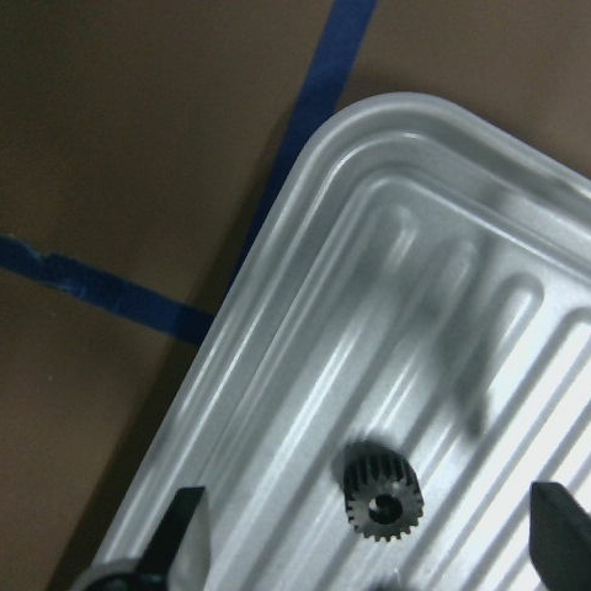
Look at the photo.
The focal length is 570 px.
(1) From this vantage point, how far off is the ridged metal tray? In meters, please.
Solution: 0.155 m.
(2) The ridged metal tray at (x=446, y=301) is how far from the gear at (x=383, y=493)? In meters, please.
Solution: I get 0.055 m.
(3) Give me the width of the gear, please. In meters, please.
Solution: The gear: about 0.020 m.
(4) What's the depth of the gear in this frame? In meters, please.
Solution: Somewhere near 0.156 m.
